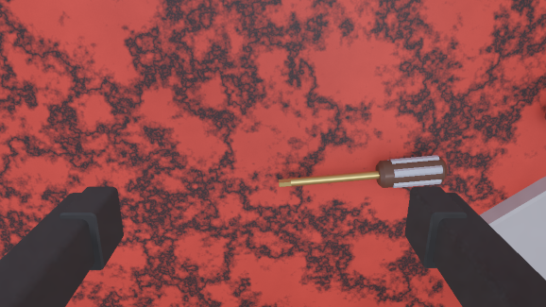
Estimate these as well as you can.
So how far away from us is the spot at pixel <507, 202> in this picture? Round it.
35 centimeters.
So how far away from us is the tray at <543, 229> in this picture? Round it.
36 centimeters.
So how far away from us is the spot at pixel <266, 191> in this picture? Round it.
34 centimeters.
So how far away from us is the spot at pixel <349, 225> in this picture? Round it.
36 centimeters.
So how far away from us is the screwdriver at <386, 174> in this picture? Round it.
32 centimeters.
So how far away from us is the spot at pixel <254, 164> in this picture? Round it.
33 centimeters.
